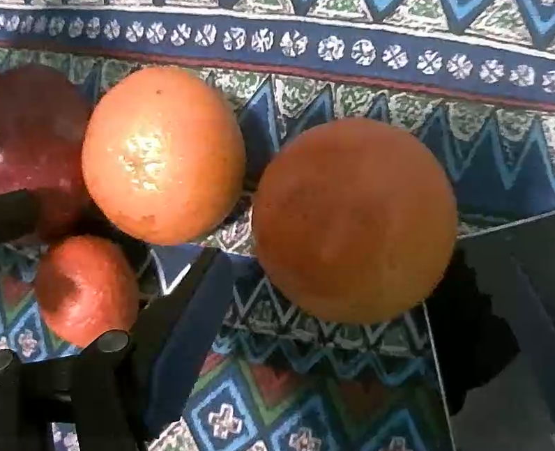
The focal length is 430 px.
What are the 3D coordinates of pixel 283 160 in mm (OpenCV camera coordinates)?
(2, -20, 130)

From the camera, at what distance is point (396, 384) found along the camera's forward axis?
157 millimetres

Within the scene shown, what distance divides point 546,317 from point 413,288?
0.04m

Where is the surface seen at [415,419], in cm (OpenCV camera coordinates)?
(5.0, 8.0, 15.3)

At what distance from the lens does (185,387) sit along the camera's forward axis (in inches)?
3.52

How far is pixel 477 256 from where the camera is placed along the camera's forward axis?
14.9 centimetres

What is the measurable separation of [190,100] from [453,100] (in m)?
0.10

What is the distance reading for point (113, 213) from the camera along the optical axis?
14.6 centimetres

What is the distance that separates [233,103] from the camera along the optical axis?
180 millimetres

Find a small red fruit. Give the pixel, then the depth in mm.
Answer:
(87, 288), 147 mm

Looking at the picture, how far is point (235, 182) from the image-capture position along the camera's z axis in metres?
0.15

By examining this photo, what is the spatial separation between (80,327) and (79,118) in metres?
0.08

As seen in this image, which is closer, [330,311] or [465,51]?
[330,311]

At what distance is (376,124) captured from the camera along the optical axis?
0.12m

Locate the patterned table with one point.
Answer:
(523, 86)

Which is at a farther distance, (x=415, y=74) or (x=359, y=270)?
(x=415, y=74)

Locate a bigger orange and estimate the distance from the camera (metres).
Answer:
(355, 222), 0.114 metres

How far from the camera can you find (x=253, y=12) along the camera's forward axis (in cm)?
17.6

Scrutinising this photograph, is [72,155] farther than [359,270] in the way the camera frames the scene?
Yes

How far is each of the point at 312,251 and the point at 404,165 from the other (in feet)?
0.12
